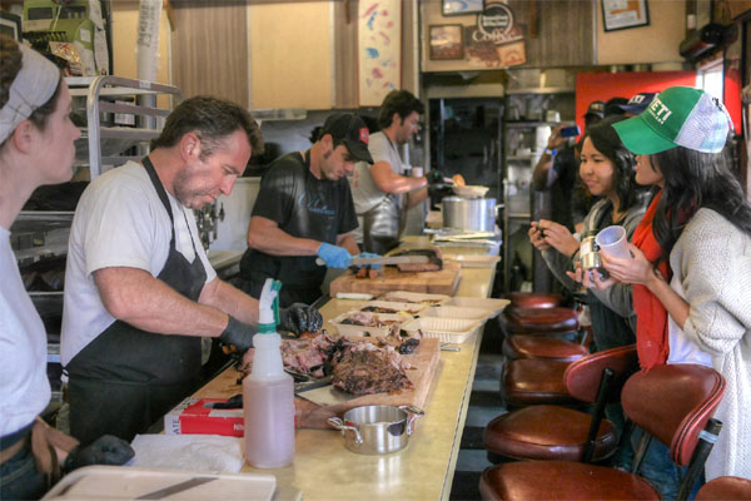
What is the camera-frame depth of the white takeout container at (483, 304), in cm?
311.1
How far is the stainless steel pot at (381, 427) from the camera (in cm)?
163.1
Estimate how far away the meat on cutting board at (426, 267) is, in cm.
380.4
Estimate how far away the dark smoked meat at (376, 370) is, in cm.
188.7
